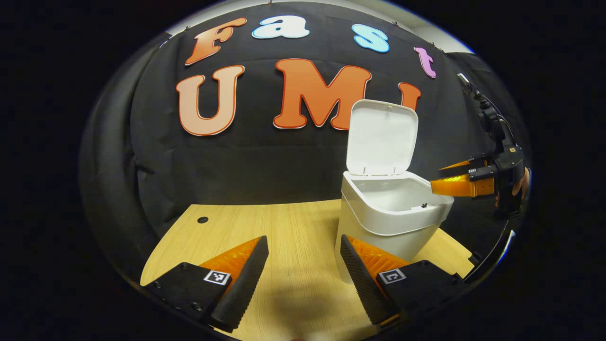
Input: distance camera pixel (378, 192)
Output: 404 millimetres
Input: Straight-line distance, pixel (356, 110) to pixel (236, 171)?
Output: 507 millimetres
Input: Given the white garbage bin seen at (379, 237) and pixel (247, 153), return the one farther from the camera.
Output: pixel (247, 153)
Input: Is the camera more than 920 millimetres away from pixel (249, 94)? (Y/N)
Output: N
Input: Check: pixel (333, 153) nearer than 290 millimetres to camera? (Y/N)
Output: N
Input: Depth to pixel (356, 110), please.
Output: 318 millimetres
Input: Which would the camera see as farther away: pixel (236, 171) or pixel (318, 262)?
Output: pixel (236, 171)
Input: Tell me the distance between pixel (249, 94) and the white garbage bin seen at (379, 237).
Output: 589 millimetres
